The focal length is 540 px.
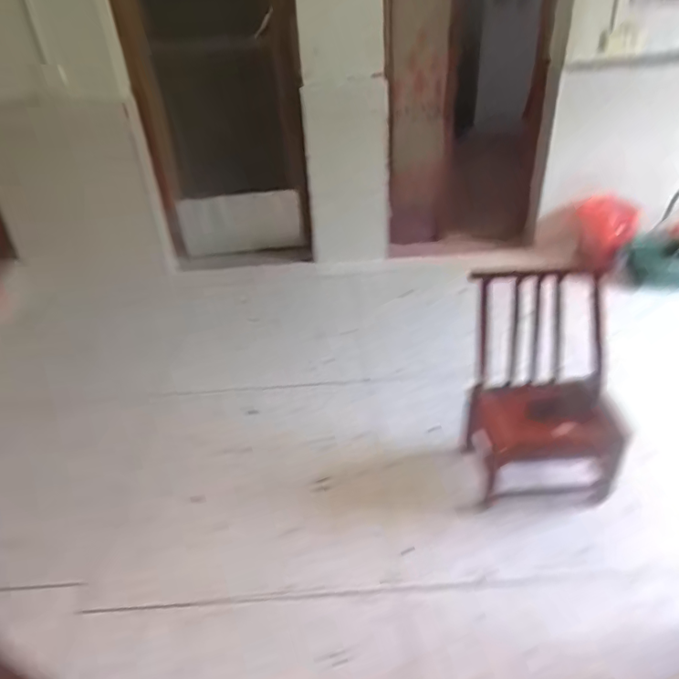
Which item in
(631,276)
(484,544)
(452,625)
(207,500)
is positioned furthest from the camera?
(631,276)

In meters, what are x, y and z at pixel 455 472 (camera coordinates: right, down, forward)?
(0.375, 0.428, 1.739)

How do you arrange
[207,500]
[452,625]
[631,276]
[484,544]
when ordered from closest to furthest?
[452,625] → [484,544] → [207,500] → [631,276]

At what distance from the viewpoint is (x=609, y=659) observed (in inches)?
50.00

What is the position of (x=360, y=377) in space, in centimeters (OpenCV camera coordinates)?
(8.6, 15.9, 226.8)

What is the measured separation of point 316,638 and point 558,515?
78.6cm

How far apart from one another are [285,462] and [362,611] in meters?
0.563

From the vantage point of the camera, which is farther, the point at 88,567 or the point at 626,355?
the point at 626,355

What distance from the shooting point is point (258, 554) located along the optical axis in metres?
1.563

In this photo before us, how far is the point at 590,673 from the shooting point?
1.252 metres

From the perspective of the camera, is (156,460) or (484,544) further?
(156,460)

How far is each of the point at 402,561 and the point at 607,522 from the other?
0.612m

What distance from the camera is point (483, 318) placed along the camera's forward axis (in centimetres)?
170.7

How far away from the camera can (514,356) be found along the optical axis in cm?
176.3

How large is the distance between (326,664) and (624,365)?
5.476ft

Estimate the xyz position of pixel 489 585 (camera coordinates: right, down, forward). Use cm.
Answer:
(40.1, 65.6, 143.8)

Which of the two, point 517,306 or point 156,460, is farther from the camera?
point 156,460

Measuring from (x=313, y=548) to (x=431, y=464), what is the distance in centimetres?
47.4

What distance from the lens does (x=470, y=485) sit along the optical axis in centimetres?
169.4

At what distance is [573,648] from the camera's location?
1.298 metres

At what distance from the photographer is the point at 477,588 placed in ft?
4.709

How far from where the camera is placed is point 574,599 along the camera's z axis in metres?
1.390

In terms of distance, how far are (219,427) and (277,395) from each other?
0.261 m
